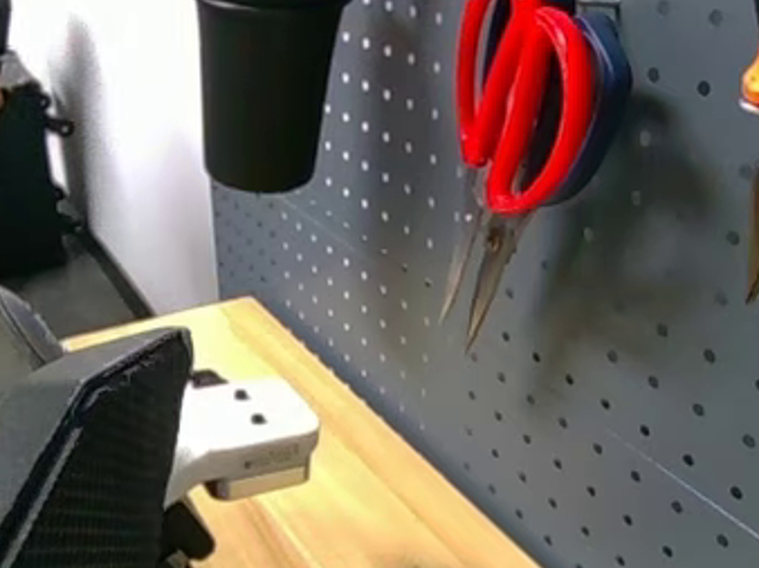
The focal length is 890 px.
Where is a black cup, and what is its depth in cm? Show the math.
Location: (268, 23)
Edge pixels: (203, 63), (328, 63)
Apparent size = 328 − 203 = 125 px
Actual size ≈ 6.4 cm
Depth = focal length × actual size ÷ apparent size = 890 × 6.4 ÷ 125 = 45.6 cm
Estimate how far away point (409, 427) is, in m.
0.581
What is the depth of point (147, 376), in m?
0.090
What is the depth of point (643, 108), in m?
0.338
